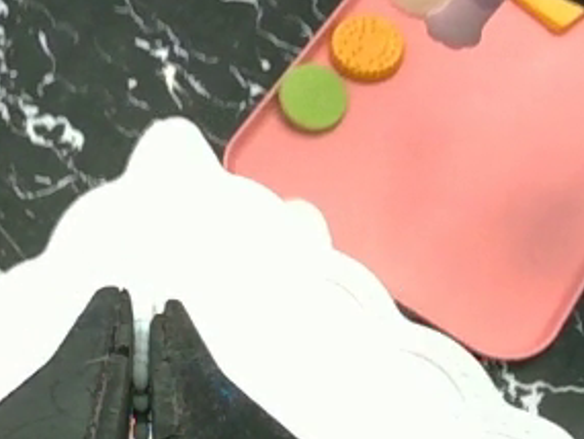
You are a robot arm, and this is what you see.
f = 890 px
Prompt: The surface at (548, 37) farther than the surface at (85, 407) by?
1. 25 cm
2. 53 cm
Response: 2. 53 cm

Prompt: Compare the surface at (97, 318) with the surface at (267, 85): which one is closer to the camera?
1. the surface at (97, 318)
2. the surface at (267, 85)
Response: 1. the surface at (97, 318)

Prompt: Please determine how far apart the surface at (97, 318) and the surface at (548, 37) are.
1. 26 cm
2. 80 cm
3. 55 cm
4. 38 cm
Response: 3. 55 cm

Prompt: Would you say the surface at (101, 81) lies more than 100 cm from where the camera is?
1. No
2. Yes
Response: 1. No

